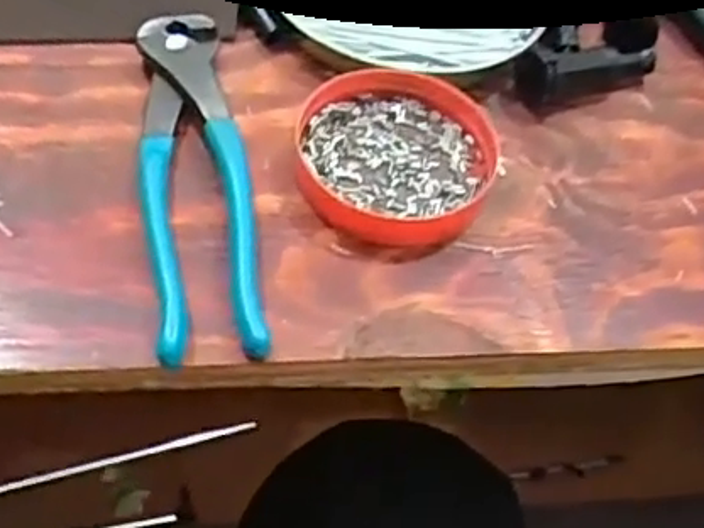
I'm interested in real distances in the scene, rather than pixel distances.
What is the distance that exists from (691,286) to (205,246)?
0.620 ft

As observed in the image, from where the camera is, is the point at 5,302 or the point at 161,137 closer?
the point at 5,302

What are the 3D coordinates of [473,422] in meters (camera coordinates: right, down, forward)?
(0.157, 0.205, 1.241)

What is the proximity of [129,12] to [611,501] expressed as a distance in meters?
0.984

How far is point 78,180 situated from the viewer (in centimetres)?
36.7

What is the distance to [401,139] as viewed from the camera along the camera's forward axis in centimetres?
39.7

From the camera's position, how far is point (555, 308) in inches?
14.23

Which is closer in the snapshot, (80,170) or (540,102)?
(80,170)

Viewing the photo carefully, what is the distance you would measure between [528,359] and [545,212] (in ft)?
0.226

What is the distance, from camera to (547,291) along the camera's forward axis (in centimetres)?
36.6

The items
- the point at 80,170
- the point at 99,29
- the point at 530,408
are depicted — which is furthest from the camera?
the point at 530,408

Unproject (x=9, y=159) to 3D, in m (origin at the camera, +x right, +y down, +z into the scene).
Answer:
(-0.134, -0.041, 0.369)

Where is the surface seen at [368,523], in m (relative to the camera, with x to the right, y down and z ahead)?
(0.008, 0.124, 0.454)

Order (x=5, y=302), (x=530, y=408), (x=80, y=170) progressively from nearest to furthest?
(x=5, y=302), (x=80, y=170), (x=530, y=408)

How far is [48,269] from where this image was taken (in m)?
0.343

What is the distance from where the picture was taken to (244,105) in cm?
40.2

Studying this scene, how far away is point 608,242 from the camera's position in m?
0.385

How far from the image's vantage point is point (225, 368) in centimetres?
32.9

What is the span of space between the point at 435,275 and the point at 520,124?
0.319 ft

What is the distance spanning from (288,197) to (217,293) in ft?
0.178

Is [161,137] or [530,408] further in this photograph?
[530,408]

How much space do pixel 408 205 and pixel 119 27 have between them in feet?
0.494

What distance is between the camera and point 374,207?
37.4 cm
